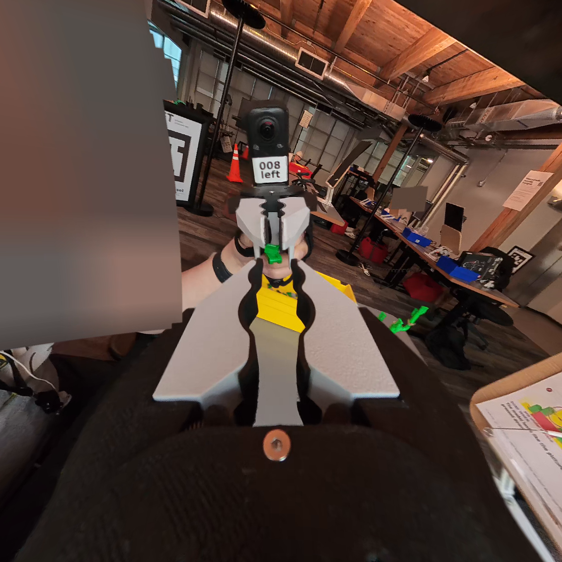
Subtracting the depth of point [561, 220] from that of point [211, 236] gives -2.22 m.
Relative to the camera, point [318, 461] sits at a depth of 0.05 m.
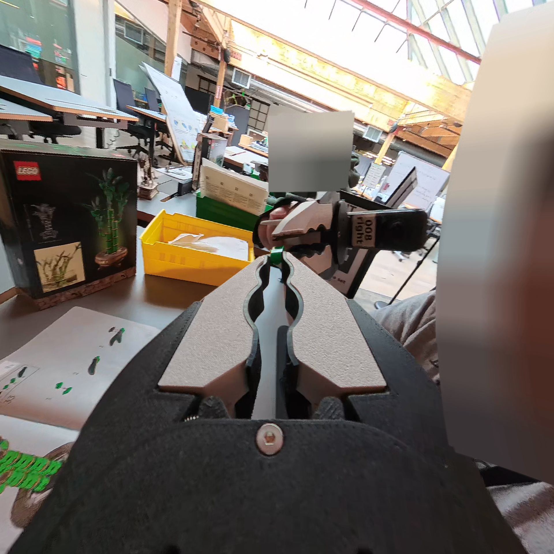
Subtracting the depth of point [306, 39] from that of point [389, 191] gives -1.60 m.
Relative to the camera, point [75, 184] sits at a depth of 0.37 m.
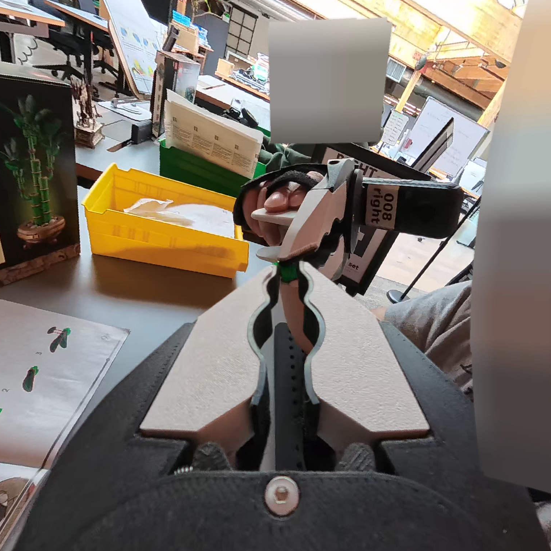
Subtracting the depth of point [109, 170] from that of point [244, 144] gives 0.17 m.
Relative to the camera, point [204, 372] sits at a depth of 0.08 m.
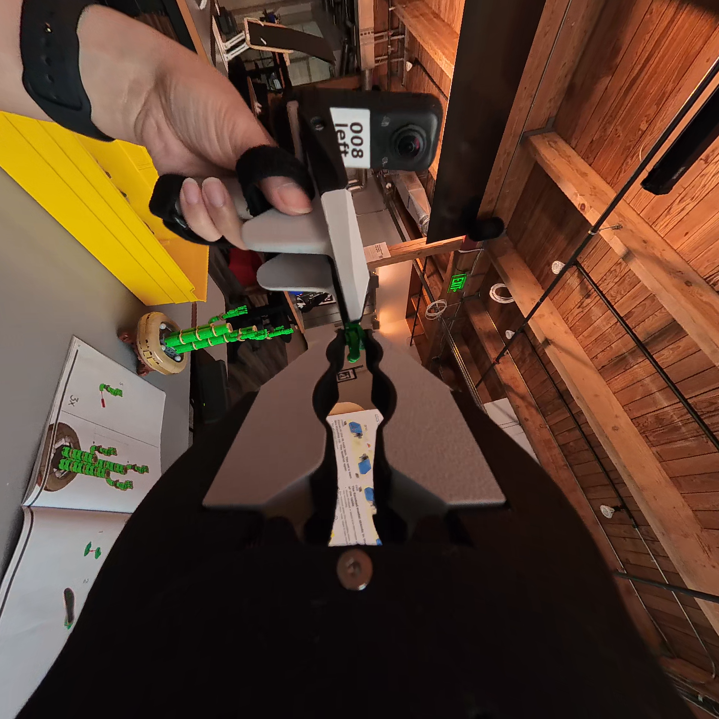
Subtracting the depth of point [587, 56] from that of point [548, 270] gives 0.97 m.
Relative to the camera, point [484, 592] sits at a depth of 0.05 m.
